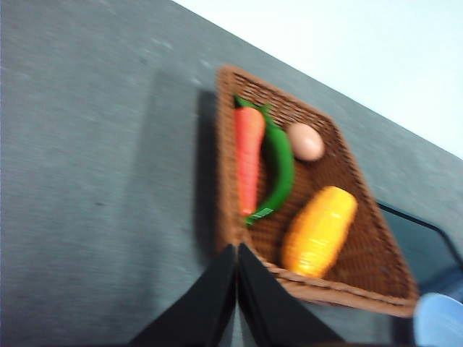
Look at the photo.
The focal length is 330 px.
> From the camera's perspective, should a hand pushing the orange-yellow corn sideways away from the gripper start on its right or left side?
Left.
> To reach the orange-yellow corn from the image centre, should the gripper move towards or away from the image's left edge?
Away from.
